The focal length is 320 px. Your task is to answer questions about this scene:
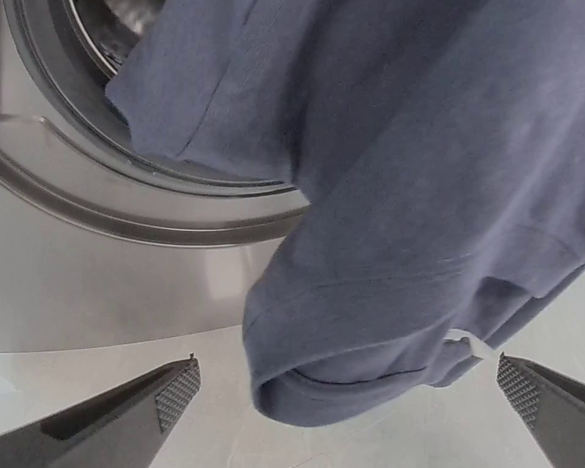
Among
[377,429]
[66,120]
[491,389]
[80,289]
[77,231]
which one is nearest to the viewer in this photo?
[66,120]

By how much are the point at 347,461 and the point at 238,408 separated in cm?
17.8

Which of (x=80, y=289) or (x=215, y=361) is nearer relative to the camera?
(x=80, y=289)

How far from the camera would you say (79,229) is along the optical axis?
23.3 centimetres

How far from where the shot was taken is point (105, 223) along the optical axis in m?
0.24

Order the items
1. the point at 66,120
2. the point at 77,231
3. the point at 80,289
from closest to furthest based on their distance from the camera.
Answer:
1. the point at 66,120
2. the point at 77,231
3. the point at 80,289

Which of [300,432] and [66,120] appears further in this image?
[300,432]

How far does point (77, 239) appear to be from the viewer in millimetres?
240

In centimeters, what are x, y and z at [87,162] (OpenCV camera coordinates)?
(-14.2, -4.6, 19.8)

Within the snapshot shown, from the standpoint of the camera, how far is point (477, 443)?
1.544ft

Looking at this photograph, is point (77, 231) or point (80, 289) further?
point (80, 289)

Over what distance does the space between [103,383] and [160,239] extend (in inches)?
10.41

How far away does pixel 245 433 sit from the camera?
16.01 inches

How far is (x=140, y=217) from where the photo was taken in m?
0.26

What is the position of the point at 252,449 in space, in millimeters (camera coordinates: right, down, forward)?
(-62, 295, 395)

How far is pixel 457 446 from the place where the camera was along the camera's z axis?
461mm

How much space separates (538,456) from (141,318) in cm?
77.8

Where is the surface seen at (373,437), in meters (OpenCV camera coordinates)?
(0.116, 0.325, 0.447)

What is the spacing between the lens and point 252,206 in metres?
0.29

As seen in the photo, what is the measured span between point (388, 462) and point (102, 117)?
556mm

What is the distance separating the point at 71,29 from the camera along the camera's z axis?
166mm

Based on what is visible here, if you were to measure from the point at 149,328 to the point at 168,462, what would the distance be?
0.573 feet

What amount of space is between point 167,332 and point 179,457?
0.548 ft
